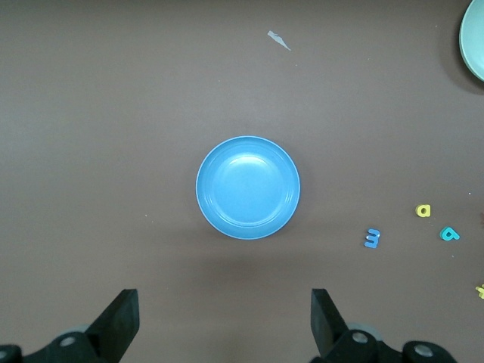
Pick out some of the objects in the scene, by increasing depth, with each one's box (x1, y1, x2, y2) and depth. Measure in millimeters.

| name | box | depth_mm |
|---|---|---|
| blue plate | [196, 136, 300, 240] | 572 |
| yellow letter | [415, 204, 430, 217] | 574 |

